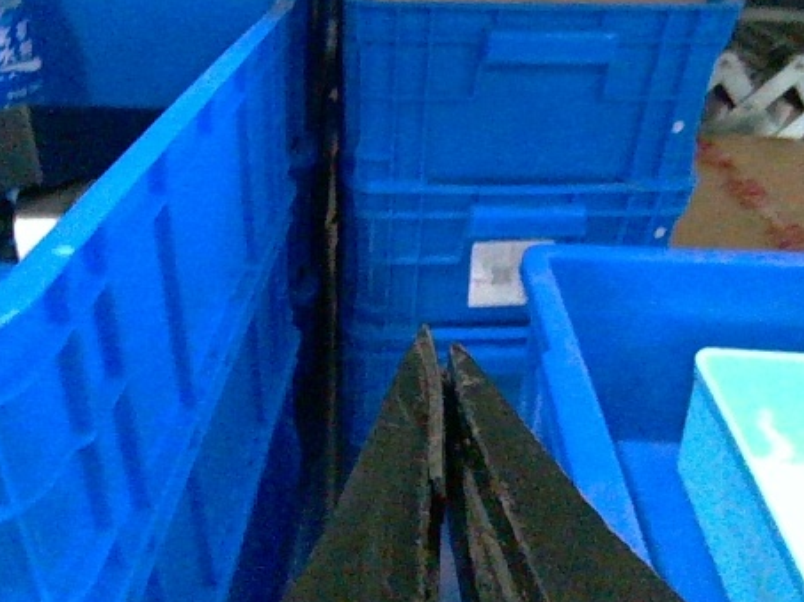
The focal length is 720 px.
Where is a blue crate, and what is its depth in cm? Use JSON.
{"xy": [465, 93], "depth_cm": 58.4}
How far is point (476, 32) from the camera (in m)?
0.561
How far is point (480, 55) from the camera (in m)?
0.569
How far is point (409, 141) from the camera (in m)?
0.601
